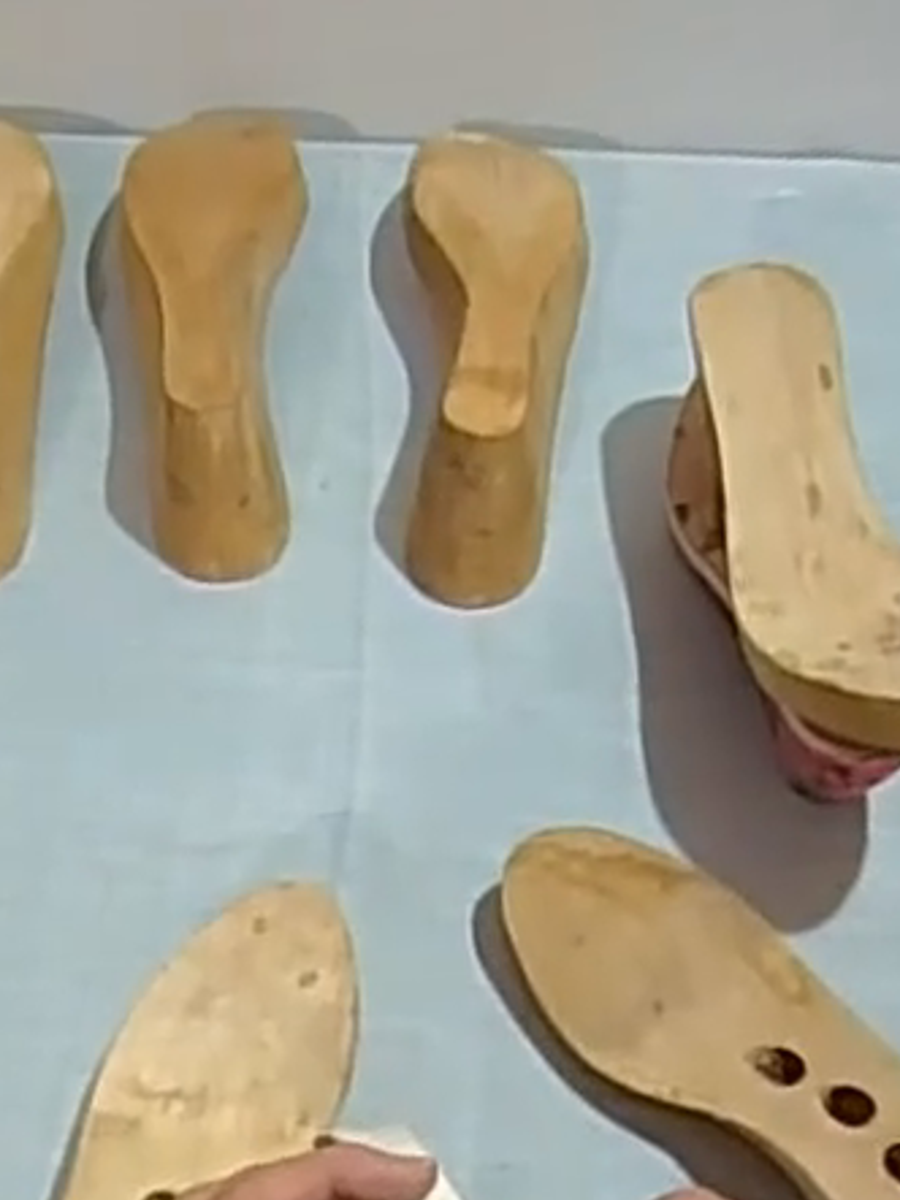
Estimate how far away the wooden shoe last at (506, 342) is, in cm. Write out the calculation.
Edge pixels: (497, 137), (495, 607)
Real size ≈ 20.8 cm
Size in pixels = √((497 - 495)² + (607 - 137)²) = 470 px
Focal length ≈ 1850 px
Depth = focal length × real size / size in pixels = 1850 × 20.8 / 470 = 81.9 cm
